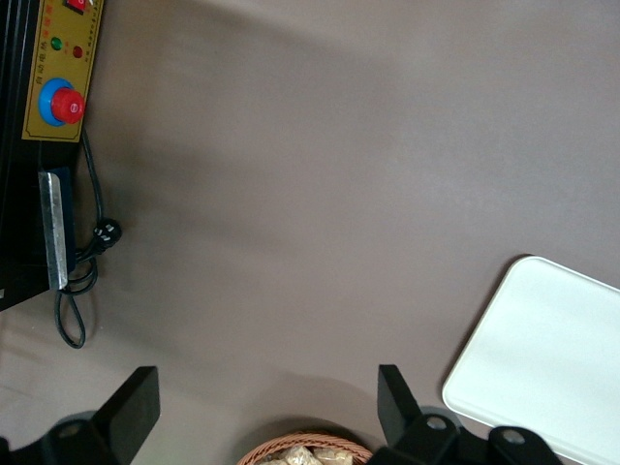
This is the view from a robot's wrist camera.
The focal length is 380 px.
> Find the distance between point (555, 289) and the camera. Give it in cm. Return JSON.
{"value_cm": 50.8}
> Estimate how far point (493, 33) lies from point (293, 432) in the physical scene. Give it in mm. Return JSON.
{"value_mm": 615}
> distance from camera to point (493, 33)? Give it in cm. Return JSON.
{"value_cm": 45.6}
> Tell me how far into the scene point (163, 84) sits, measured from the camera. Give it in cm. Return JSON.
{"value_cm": 48.7}
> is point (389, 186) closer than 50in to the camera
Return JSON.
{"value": true}
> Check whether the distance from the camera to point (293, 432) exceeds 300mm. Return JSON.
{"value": true}
